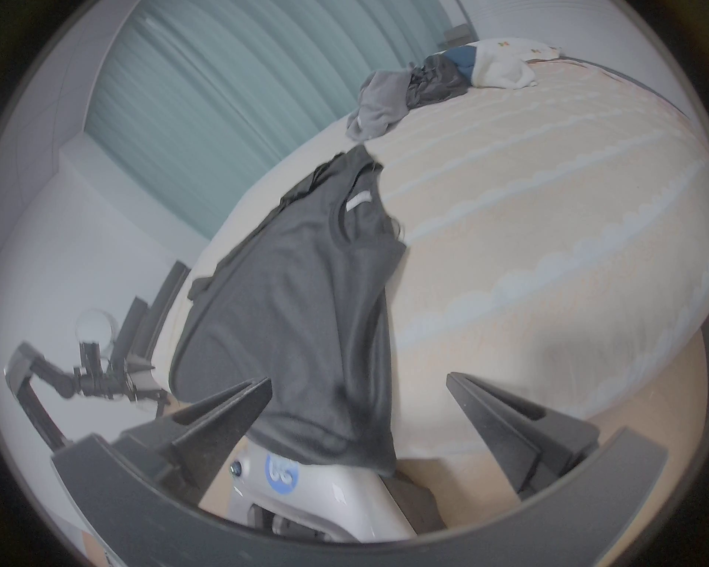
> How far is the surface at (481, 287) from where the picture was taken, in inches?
3.9 in
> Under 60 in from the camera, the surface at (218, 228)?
No
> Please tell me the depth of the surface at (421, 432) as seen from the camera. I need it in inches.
3.3 in
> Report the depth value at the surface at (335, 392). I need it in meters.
0.115 m
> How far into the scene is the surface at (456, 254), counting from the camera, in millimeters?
118 mm
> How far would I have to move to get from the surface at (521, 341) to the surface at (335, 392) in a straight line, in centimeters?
11.1 cm
